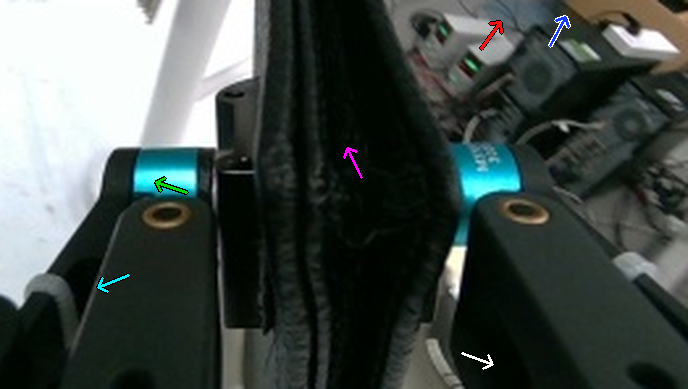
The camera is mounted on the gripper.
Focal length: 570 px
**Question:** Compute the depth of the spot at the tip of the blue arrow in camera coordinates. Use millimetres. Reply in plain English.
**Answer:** Close to 2601 millimeters.

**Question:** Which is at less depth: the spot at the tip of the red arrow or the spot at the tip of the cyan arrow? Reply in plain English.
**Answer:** the spot at the tip of the cyan arrow

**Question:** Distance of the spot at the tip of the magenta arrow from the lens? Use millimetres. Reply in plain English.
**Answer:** It's about 79 millimeters away.

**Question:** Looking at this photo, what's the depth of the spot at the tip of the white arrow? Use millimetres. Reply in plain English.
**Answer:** Somewhere near 78 millimeters.

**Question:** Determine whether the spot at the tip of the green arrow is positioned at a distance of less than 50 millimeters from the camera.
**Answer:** no

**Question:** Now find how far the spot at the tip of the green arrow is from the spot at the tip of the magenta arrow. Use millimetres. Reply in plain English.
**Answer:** About 32 millimeters, straight-line.

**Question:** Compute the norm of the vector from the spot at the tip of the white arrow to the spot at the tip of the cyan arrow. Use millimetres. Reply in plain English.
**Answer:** Looks like 50 millimeters.

